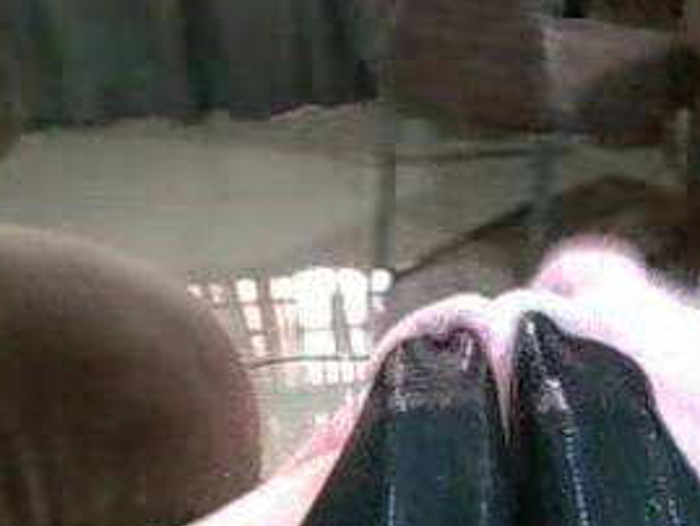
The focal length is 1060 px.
Please identify which of point (394, 425) and point (94, 425) is nearest the camera.
point (394, 425)
Can you tell how far point (477, 436) is from the camera?
76 mm
Can you tell if point (29, 407) is more than 2000 mm away from the camera?
no
closest to cam between point (175, 425) and point (594, 438)?
point (594, 438)
What distance is point (331, 498) from the camera at?
72 mm
How far are point (175, 425) and point (477, 436) from each other?
702 mm
Give me the direct distance from point (394, 425) to point (331, 498).
8 mm
